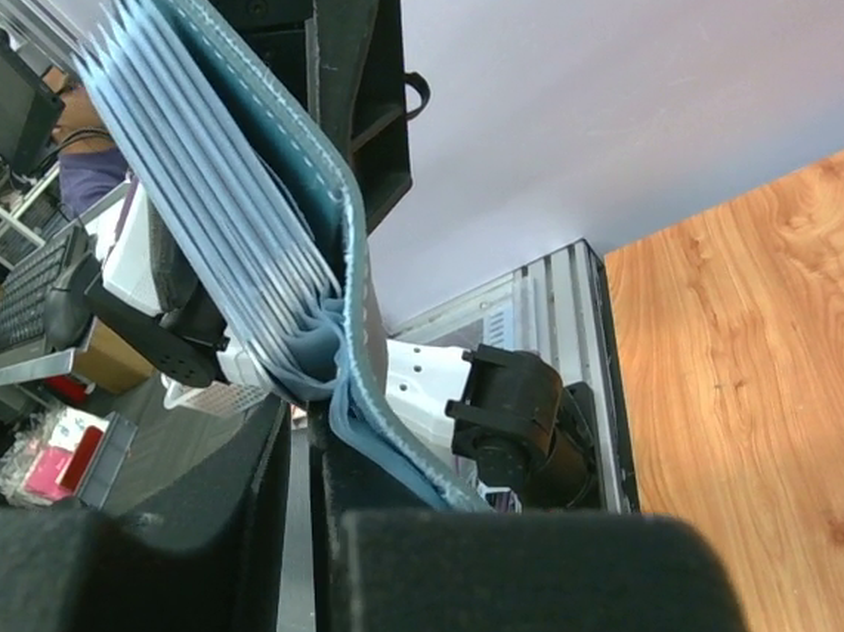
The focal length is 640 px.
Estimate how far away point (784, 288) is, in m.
0.507
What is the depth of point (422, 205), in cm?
73.4
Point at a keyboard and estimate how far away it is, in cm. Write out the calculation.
Pixel: (18, 331)
Edge pixels: (11, 350), (59, 232)
Size in the image = sqrt((59 - 11)^2 + (350 - 232)^2) = 127 px
Physical size ≈ 15.0 cm
Depth = focal length * physical size / size in the image = 640 * 15.0 / 127 = 75.6 cm
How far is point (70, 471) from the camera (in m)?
3.390
